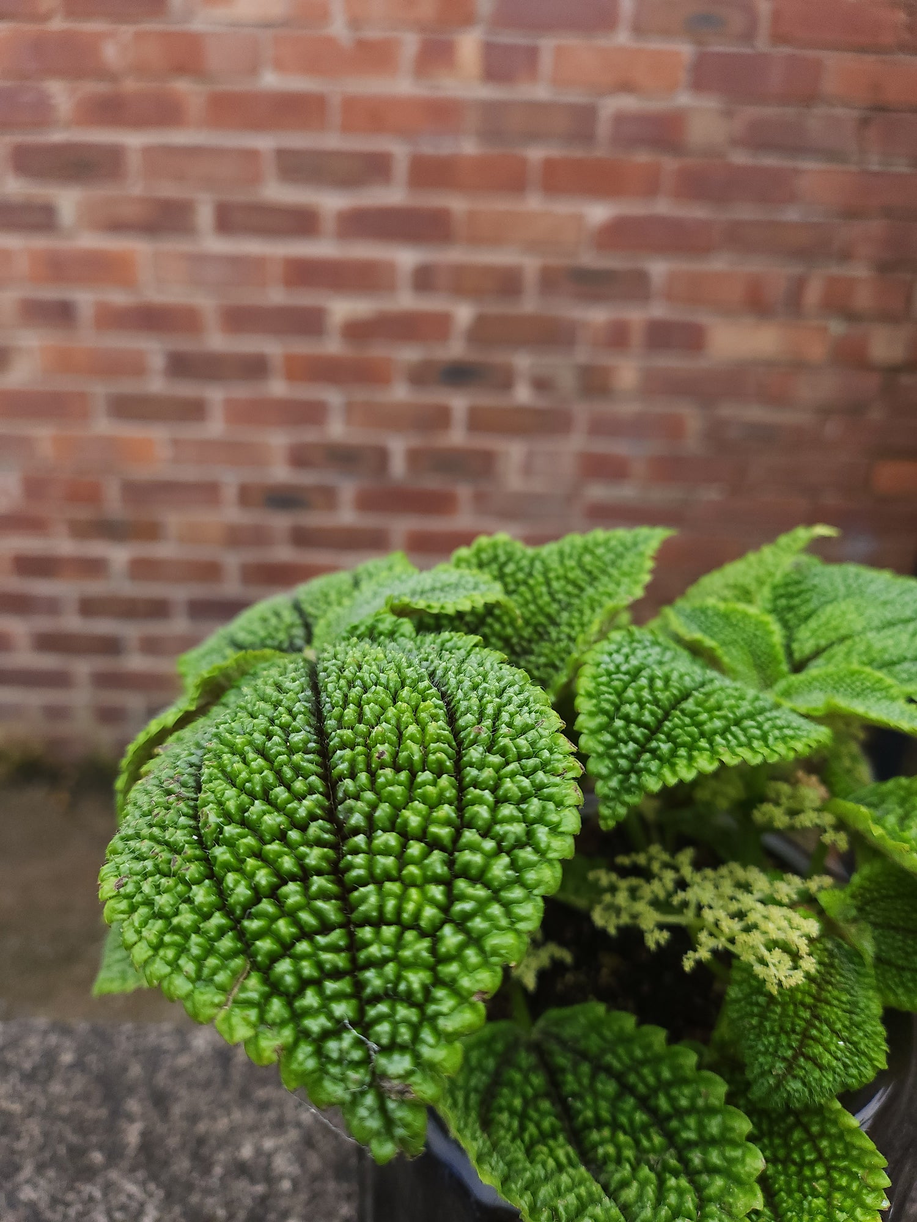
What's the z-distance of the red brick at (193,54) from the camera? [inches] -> 76.6 inches
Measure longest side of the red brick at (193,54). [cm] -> 21.2 centimeters
